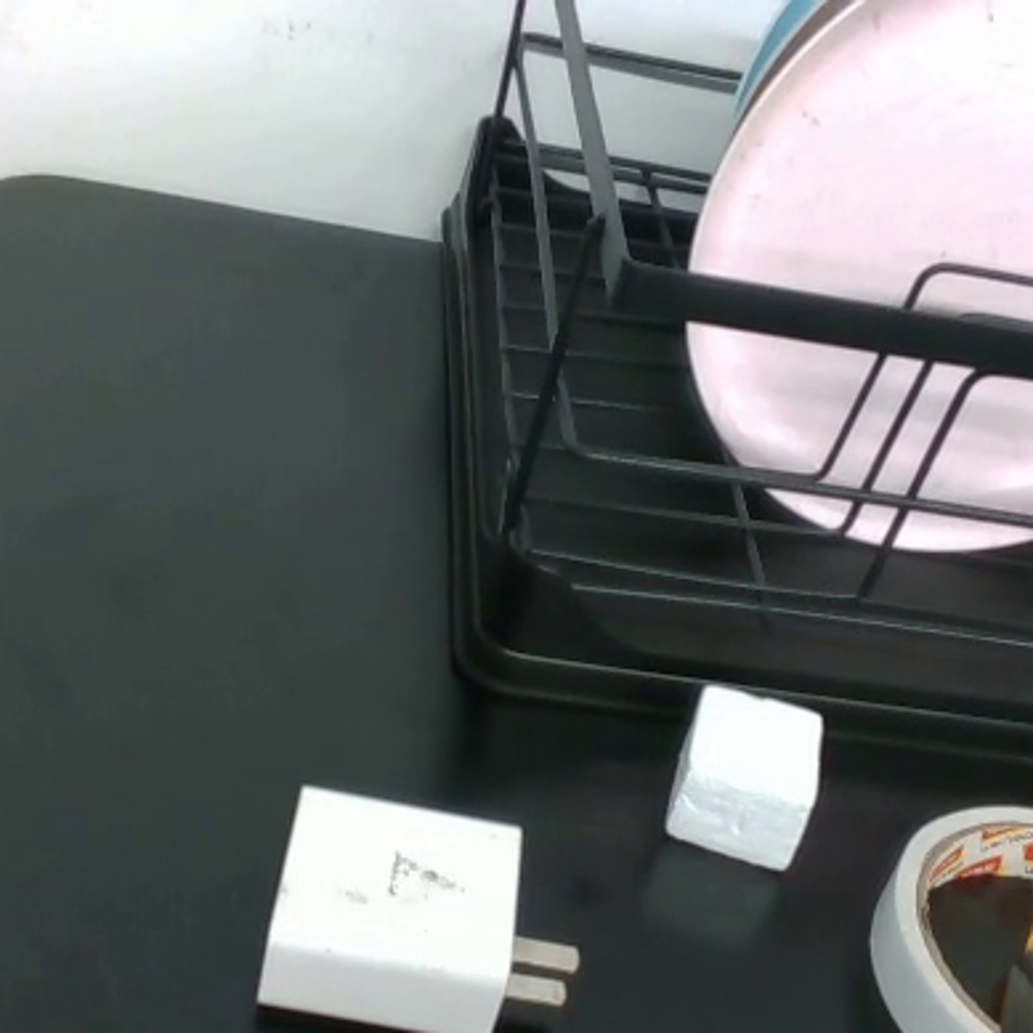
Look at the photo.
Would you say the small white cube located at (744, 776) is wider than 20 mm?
Yes.
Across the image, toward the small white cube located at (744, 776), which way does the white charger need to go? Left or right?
Right.
